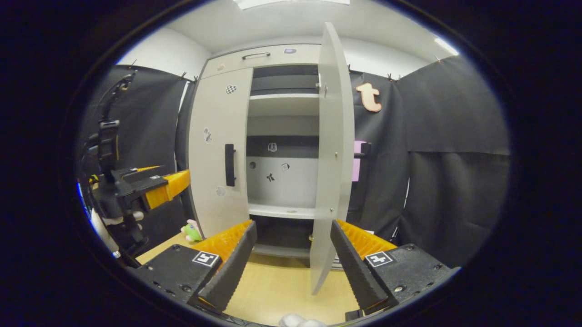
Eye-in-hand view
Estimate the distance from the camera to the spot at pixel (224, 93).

125 millimeters.

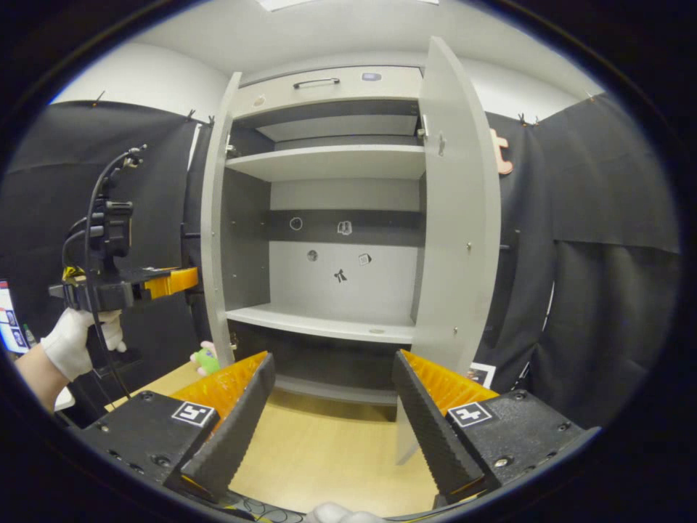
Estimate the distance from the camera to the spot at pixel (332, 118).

153 millimeters.

